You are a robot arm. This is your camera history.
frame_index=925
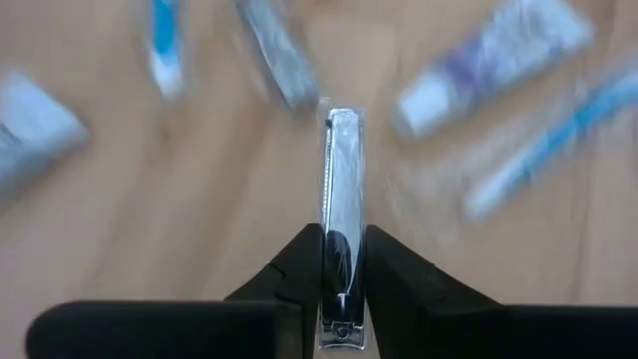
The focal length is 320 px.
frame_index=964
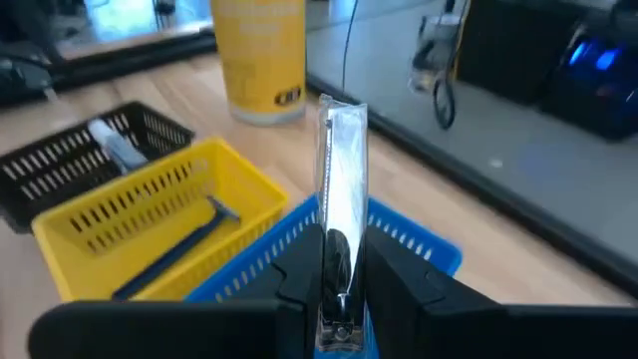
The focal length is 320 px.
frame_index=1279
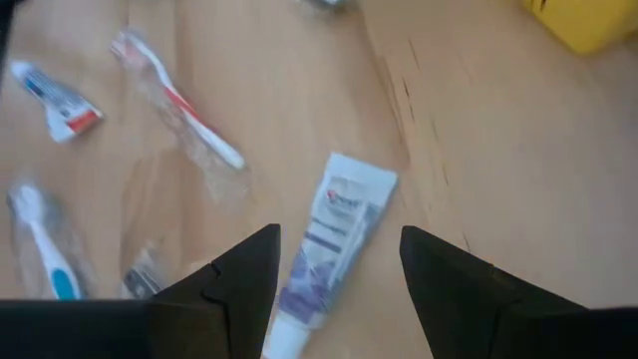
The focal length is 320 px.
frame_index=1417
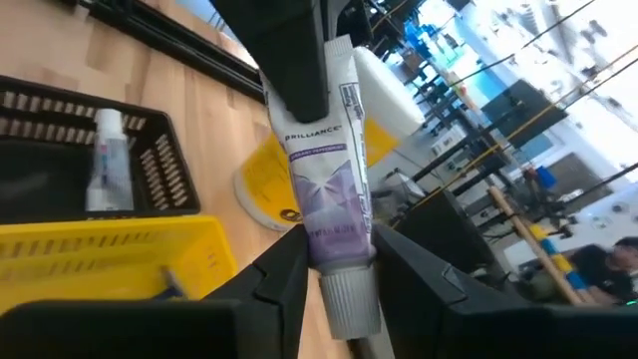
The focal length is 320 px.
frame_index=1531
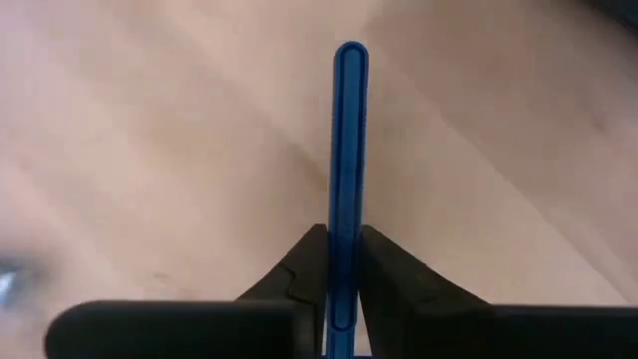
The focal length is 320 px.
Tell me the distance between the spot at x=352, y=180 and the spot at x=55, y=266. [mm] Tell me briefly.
143 mm or so.
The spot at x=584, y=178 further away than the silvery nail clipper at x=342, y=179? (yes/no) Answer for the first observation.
yes
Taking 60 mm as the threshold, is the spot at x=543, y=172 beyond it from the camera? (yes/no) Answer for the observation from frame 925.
yes
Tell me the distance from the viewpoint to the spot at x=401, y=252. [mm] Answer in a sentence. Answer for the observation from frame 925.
I'd say 82 mm.
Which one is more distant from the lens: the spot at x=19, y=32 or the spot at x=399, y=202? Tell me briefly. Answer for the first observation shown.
the spot at x=19, y=32
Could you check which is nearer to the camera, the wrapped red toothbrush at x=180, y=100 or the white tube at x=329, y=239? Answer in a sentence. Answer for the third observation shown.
Pretty sure it's the white tube.
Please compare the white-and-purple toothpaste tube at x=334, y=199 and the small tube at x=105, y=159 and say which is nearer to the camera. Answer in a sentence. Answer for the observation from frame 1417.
Pretty sure it's the white-and-purple toothpaste tube.
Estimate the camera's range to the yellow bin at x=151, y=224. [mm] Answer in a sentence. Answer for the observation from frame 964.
It's 291 mm away.
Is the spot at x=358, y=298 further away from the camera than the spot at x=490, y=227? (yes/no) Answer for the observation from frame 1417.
no
